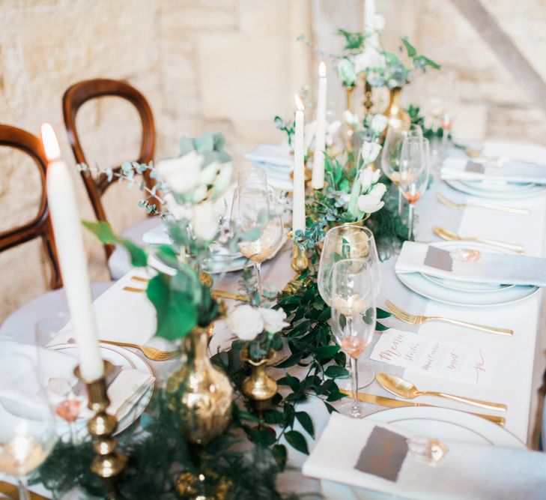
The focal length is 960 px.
Camera-to-gold fork located at (439, 318) range?
Answer:
145 cm
Camera distance of the white dinner plate located at (460, 294)?
Answer:
150 cm
Depth estimate for the gold knife located at (401, 402), please.
Answer:
127 cm
